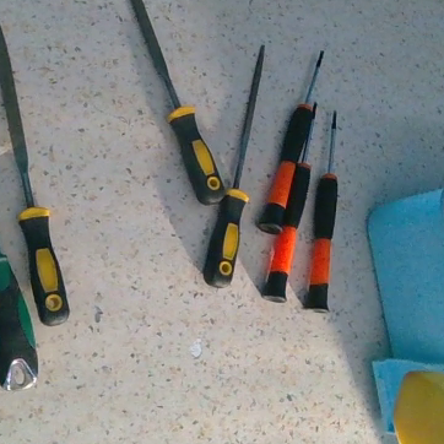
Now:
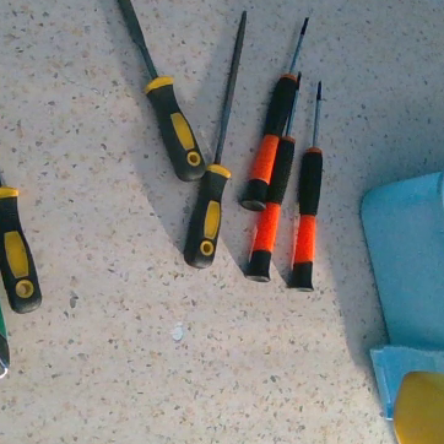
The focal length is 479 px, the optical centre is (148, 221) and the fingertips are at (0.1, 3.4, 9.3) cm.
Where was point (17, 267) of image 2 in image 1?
[47, 282]
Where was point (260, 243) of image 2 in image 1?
[277, 265]
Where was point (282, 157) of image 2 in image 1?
[298, 183]
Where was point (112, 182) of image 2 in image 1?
[136, 204]
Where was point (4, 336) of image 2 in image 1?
[33, 347]
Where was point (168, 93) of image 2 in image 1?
[190, 122]
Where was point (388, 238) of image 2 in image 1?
[393, 254]
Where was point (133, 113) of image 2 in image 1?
[156, 140]
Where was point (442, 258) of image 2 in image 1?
out of view
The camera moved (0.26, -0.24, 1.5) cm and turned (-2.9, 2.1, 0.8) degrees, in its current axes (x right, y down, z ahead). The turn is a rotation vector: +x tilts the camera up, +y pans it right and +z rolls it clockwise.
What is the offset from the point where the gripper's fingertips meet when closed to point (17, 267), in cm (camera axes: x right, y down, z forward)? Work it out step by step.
In image 1: (47, 282)
Lens distortion: small
With the camera's turn undone = (47, 282) rotated by (2.9, -2.1, -0.8) degrees = (30, 259)
Shift in x = 30 - 17 = 13 px
Pixels from centre = 30 - 148 = -118 px
Depth = (focal length × move right - pixels from centre × move ahead) / shift = (479 × 0.26 - (-118) × 1.5) / 13 = (124.54 - (-177)) / 13 = 301.54 / 13 = 23.2 cm
Right of the camera = (x - centre x) × depth / focal length = (17 - 148) × 23.2 / 479 = -6.3 cm
Down from the camera = (y - centre y) × depth / focal length = (267 - 221) × 23.2 / 479 = 2.2 cm
Offset = (right, down, depth) - fingertips = (-6.3, 2.2, 23.2) - (0.1, 3.4, 9.3) = (-6.4, -1.2, 13.9) cm
Would the fingertips close on that exact spot? no
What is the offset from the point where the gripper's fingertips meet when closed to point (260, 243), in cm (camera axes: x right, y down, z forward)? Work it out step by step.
In image 1: (277, 265)
Lens distortion: small
With the camera's turn undone = (277, 265) rotated by (2.9, -2.1, -0.8) degrees = (258, 239)
Shift in y = 239 - 243 = -4 px, too small to triangulate
Depth by eye ≈ 28.9 cm
Right of the camera = (x - centre x) × depth / focal length = (260 - 148) × 28.9 / 479 = 6.8 cm
Down from the camera = (y - centre y) × depth / focal length = (243 - 221) × 28.9 / 479 = 1.3 cm
Offset = (right, down, depth) - fingertips = (6.8, 1.3, 28.9) - (0.1, 3.4, 9.3) = (6.7, -2.1, 19.6) cm
Would the fingertips close on that exact spot? no
